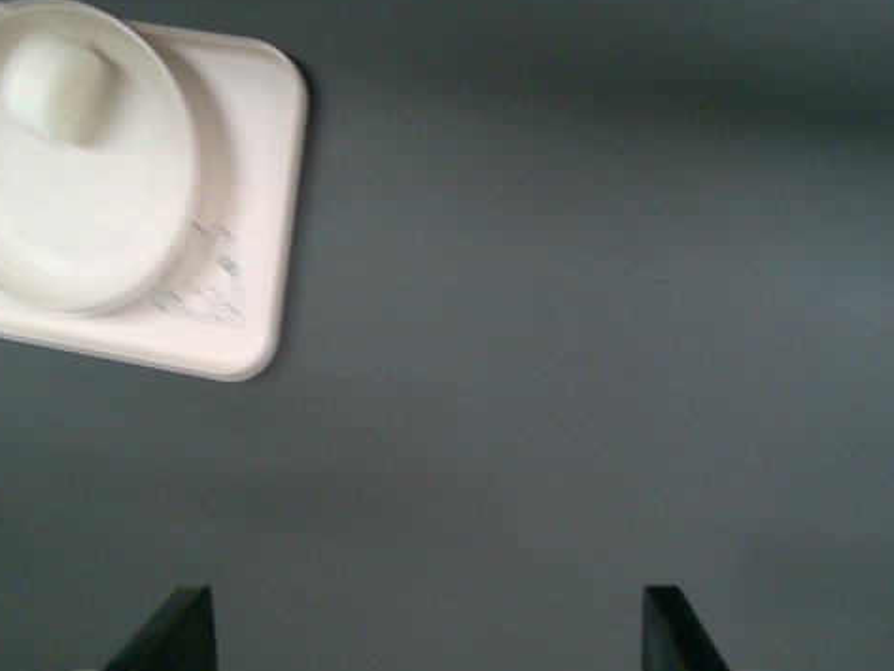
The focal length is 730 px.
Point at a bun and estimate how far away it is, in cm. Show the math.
Pixel: (61, 91)
Edges: (39, 133), (75, 42)
Apparent size = √((75 - 39)² + (133 - 42)²) = 98 px
Actual size ≈ 6.6 cm
Depth = focal length × actual size / apparent size = 730 × 6.6 / 98 = 49.2 cm
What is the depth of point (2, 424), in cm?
53.2
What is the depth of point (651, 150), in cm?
46.0
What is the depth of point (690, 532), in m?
0.49
